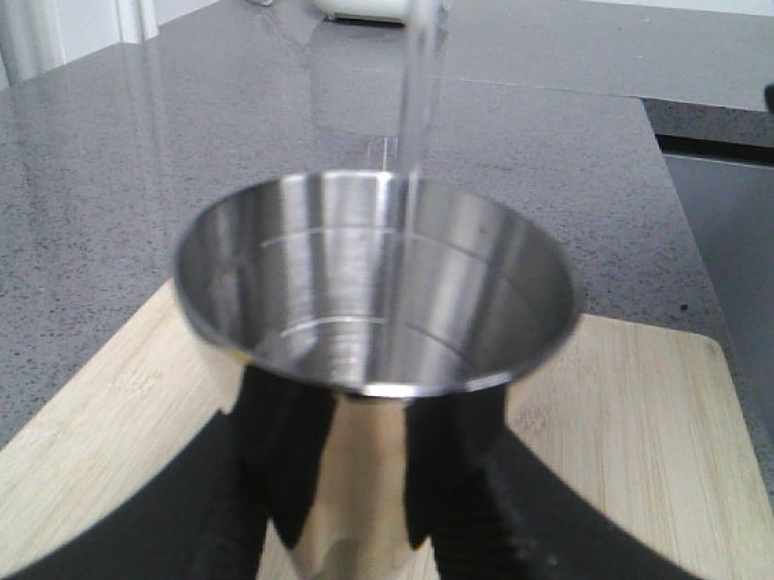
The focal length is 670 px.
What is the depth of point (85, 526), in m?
0.23
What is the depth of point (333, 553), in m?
0.08
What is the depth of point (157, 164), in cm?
52.9
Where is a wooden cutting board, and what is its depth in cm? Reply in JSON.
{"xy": [632, 414], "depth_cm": 28.2}
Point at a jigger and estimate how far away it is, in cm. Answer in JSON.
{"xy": [376, 330], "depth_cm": 10.0}
